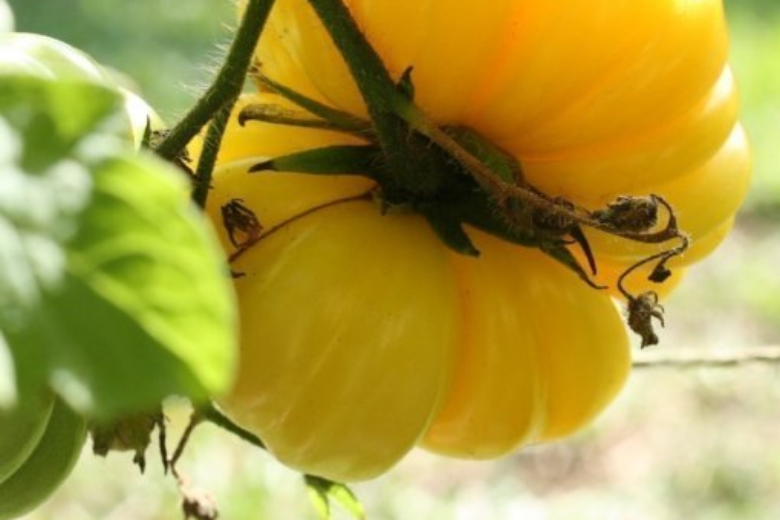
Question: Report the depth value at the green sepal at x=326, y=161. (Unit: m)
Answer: 0.370

